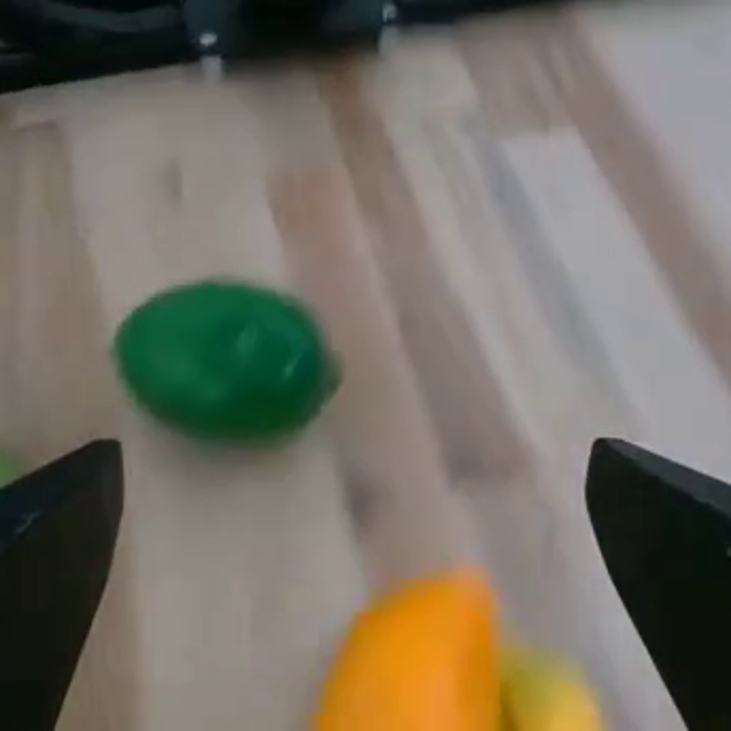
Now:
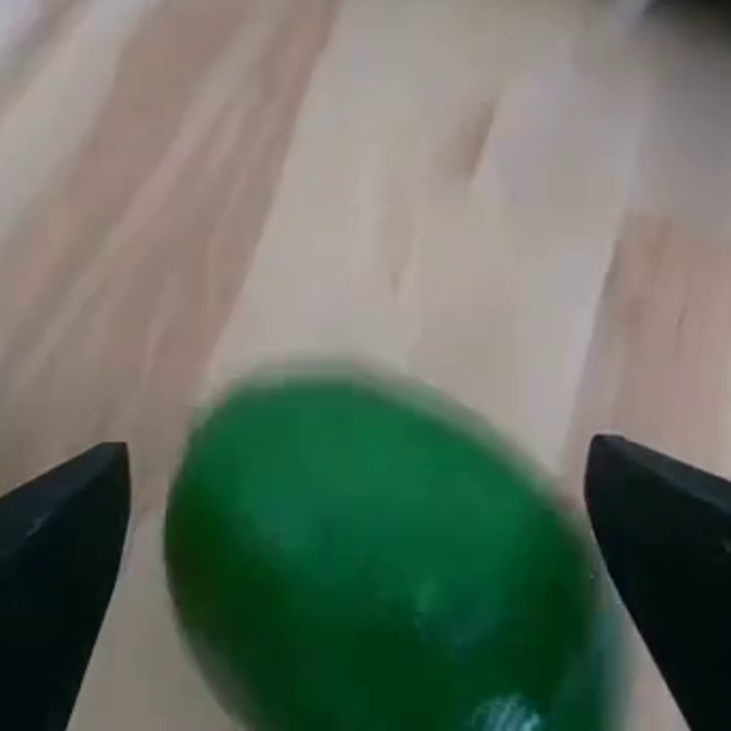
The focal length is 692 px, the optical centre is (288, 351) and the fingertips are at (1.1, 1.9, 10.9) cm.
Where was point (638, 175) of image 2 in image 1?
[265, 156]
